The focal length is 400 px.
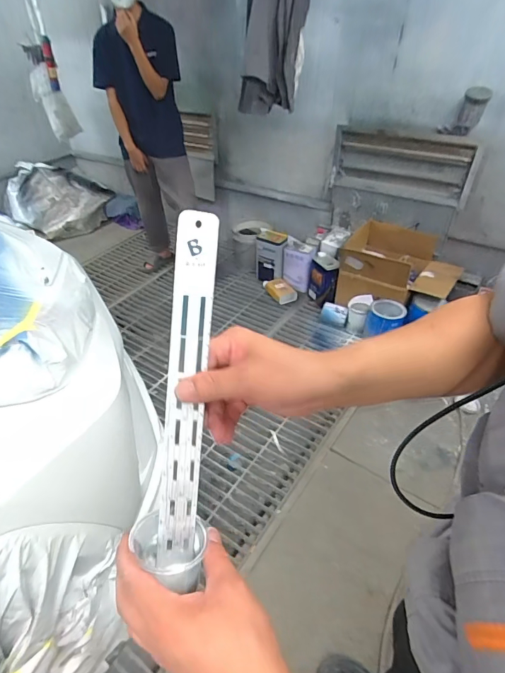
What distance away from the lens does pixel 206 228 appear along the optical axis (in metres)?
0.338

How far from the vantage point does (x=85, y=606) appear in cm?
79.2

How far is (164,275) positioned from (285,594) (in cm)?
191.2

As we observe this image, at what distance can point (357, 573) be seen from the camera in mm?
1279

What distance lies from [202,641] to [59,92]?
110.55 inches

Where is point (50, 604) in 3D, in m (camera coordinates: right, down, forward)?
(-0.370, 0.491, 0.669)

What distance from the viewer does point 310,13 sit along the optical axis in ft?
4.900

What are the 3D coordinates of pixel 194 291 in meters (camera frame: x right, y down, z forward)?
(-0.051, -0.036, 0.335)

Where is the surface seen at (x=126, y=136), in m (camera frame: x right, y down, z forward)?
(-0.645, -0.994, 2.031)

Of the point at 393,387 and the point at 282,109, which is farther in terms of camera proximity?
the point at 282,109

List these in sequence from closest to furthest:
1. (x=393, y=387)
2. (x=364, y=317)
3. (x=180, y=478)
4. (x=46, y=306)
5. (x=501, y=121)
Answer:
(x=180, y=478)
(x=393, y=387)
(x=46, y=306)
(x=501, y=121)
(x=364, y=317)

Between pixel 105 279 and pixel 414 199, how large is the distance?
5.913ft

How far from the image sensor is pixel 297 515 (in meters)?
1.418

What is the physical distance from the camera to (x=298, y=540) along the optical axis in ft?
4.470

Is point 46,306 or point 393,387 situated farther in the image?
point 46,306

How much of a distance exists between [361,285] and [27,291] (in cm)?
165.8

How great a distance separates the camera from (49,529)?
0.637m

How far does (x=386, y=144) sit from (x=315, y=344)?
96.6cm

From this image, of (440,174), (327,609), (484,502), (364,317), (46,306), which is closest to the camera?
(484,502)

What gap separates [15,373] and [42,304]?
0.623ft

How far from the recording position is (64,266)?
950 mm

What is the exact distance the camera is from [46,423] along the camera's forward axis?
64.0cm

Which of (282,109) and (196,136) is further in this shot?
(196,136)
